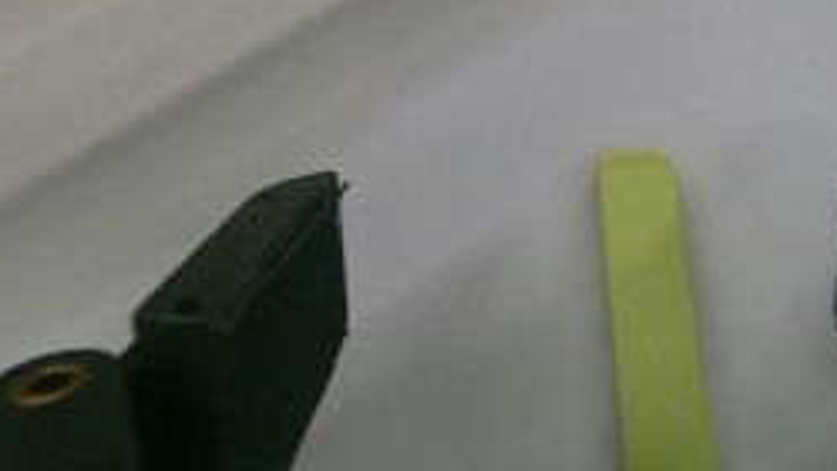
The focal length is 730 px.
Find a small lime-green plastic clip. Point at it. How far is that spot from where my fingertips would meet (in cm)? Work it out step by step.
Where the fingertips would meet: pixel (581, 223), depth ≈ 11.4 cm
Small lime-green plastic clip: pixel (667, 442), depth ≈ 10.6 cm
Forward = object depth - fingertip depth = 10.6 - 11.4 = -0.8 cm
Right of the fingertips ≈ 1.2 cm
Down from the fingertips ≈ 3.1 cm
Distance = √(forward² + right² + down²) = √((-0.8)² + 1.2² + 3.1²) = 3.4 cm
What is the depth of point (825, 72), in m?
0.140
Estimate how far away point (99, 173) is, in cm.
14.2
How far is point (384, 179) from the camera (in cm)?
13.7
